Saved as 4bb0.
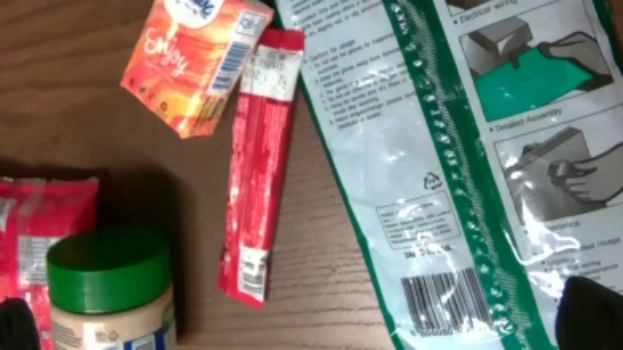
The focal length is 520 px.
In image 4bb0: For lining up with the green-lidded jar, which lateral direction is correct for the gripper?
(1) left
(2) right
1
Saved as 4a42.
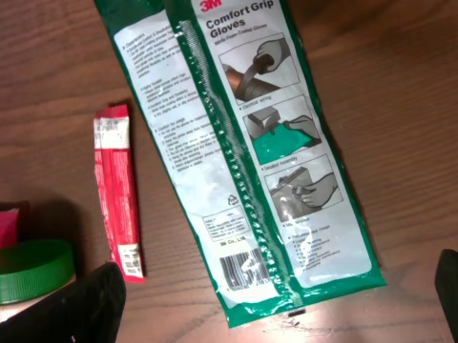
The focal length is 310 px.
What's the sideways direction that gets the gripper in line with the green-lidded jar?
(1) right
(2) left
2
